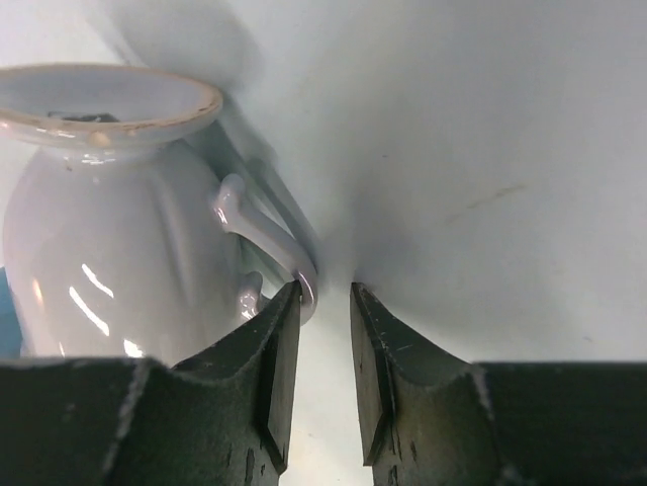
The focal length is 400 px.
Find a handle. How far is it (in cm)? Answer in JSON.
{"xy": [239, 217], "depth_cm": 13.1}
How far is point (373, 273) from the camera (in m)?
0.142
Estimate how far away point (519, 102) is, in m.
0.090
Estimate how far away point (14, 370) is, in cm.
3.5
